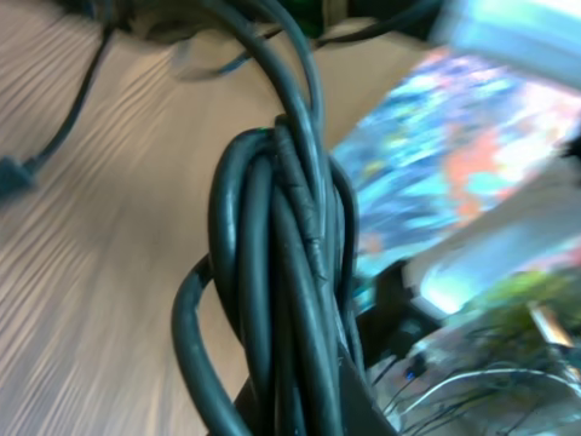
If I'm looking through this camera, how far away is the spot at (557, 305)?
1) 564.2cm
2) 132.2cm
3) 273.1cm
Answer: 2)
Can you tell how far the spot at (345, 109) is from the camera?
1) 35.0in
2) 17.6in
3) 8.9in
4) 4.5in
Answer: 1)
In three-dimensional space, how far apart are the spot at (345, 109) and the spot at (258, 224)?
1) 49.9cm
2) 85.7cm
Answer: 2)
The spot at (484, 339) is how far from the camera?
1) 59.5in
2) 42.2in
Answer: 1)
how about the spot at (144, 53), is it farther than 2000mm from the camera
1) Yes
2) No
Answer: 2)
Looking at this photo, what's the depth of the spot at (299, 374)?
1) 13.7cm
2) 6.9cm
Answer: 2)
